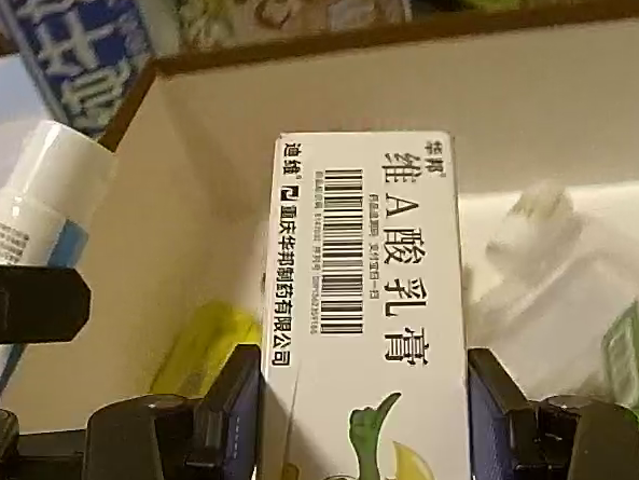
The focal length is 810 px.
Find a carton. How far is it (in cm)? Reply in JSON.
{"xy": [365, 356], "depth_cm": 13.5}
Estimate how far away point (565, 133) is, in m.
0.418
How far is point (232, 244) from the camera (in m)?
0.474
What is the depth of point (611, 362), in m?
0.315
